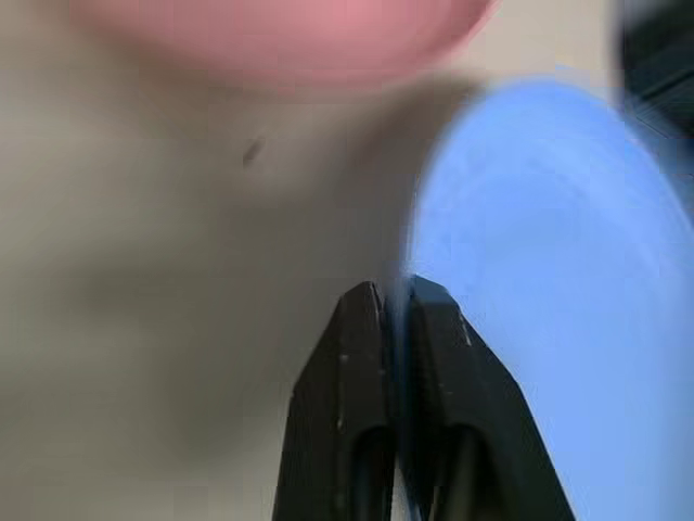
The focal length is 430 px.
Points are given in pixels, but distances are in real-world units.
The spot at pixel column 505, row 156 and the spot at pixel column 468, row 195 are 2.6 cm apart.
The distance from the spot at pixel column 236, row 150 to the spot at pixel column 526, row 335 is 11.2 cm.
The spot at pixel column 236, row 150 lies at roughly 14.0 cm from the camera.
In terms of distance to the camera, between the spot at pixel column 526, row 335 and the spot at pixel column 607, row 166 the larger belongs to the spot at pixel column 607, row 166.
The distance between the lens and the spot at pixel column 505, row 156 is 14.8 cm.
